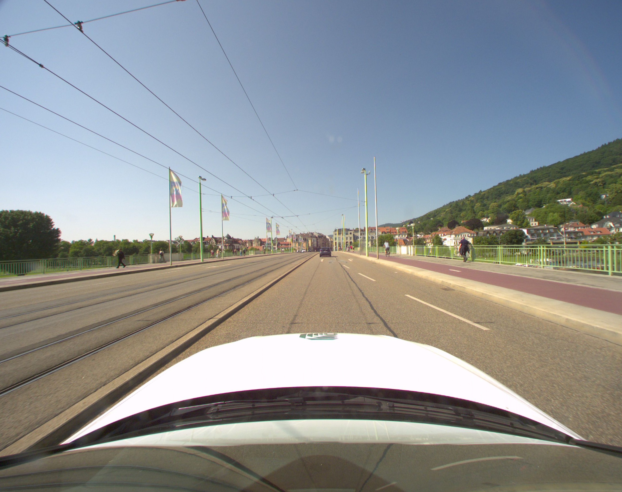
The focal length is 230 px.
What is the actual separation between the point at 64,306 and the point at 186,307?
376 cm

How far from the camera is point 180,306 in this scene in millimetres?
5977

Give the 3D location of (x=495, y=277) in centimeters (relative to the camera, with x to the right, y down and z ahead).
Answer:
(670, 121, 865)

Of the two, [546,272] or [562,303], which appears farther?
[546,272]

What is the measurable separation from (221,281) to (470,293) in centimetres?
954

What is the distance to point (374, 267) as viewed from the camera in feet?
52.8

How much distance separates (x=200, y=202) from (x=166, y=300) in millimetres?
26157

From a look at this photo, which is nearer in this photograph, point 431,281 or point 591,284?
point 591,284

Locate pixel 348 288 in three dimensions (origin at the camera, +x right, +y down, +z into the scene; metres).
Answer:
(1.19, 1.56, 8.36)

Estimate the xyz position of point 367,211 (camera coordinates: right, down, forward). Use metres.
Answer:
(6.43, -4.00, 28.67)

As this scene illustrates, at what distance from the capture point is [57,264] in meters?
17.6

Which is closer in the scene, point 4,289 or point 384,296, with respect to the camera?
point 384,296

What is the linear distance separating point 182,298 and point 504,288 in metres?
9.36

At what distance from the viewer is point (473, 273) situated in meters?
10.1

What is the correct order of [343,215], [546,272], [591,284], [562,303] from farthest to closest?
[343,215], [546,272], [591,284], [562,303]

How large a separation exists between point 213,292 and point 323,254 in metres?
26.5

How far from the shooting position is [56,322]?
4828mm

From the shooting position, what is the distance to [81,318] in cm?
510

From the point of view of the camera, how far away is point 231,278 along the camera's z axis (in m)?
11.3

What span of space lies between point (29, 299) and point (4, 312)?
3453 millimetres

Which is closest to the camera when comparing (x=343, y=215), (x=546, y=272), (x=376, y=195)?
(x=546, y=272)

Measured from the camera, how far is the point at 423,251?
23.5 metres

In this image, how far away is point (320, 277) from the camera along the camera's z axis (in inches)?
452
